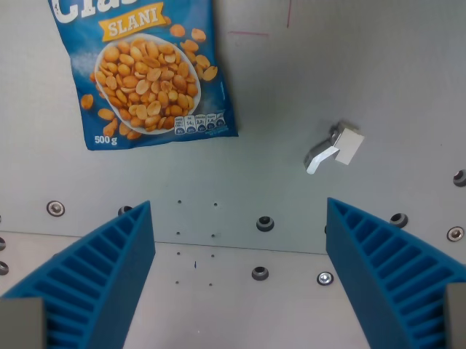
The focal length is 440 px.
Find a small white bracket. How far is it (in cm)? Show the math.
Position in the image: (344, 142)
Endpoints: (323, 141), (347, 164)
Span in pixels = √((347 - 323)² + (164 - 141)²) = 33 px
Real span ≈ 3.0 cm
Depth = focal length · real span / span in pixels = 440 · 3.0 / 33 = 40.0 cm
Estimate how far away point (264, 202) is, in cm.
44.2
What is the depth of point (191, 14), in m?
0.337
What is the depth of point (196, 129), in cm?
38.4
